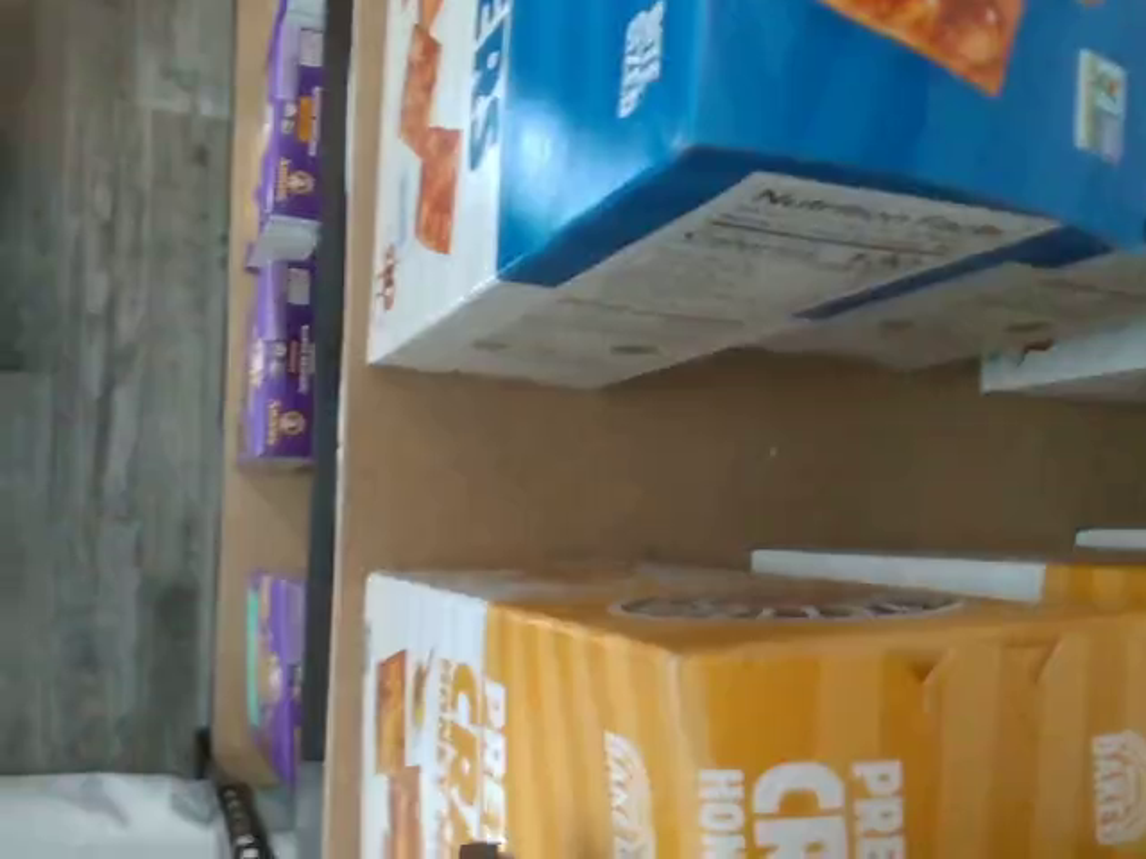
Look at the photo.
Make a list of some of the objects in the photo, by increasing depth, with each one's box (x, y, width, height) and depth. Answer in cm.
yellow cracker box: [362, 569, 784, 290]; 14.6 cm
blue cracker box: [369, 0, 777, 387]; 16.3 cm
yellow cracker box: [752, 549, 394, 59]; 23.1 cm
purple snack box: [240, 258, 75, 207]; 76.1 cm
purple snack box: [252, 7, 72, 258]; 77.4 cm
purple snack box: [247, 571, 57, 215]; 79.2 cm

